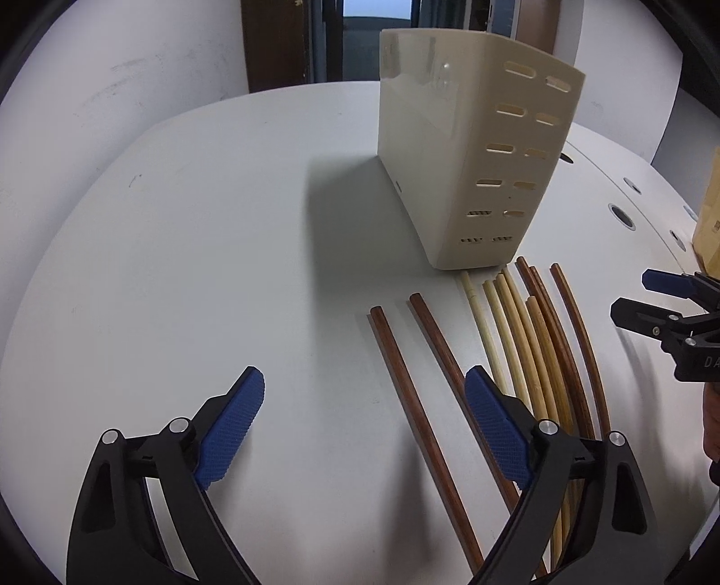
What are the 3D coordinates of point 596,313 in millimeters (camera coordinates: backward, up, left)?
(-179, -14, -203)

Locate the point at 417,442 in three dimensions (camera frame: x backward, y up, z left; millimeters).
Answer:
(-135, -79, -28)

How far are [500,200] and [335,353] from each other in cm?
14.7

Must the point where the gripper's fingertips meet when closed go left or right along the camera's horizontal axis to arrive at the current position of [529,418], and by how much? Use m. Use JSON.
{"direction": "right", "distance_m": 0.055}

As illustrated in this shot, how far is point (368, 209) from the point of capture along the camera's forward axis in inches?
9.57

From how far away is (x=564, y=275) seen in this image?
0.674ft

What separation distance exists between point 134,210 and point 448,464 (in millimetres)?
422

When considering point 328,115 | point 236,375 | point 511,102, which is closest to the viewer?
point 511,102

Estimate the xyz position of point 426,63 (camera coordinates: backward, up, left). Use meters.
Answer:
(-0.135, 0.160, -0.042)

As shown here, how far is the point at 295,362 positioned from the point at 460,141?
16.1cm

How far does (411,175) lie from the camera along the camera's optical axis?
0.713 ft

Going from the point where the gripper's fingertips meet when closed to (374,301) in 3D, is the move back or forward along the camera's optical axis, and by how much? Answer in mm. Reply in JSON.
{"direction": "forward", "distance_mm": 56}

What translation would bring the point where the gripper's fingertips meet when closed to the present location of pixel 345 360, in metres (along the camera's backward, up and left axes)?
(-0.031, -0.002, 0.012)

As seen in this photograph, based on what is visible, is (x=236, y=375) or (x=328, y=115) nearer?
(x=236, y=375)

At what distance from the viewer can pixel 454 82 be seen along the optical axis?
114mm

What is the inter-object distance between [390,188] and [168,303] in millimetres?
233

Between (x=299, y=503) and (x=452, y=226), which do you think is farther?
(x=452, y=226)

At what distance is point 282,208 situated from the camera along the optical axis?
0.799 feet

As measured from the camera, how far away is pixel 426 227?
0.676 ft

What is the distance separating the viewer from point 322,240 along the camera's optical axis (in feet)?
0.716

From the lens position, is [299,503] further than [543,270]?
No

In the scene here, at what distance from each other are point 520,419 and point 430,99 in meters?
0.189

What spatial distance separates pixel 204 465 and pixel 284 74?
232.6 cm

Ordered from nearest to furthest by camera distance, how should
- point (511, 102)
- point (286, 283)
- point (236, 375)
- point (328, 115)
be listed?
point (511, 102) → point (236, 375) → point (286, 283) → point (328, 115)

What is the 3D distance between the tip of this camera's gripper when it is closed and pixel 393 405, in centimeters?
3.4

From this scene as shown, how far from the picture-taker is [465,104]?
4.54 inches

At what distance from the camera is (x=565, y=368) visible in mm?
156
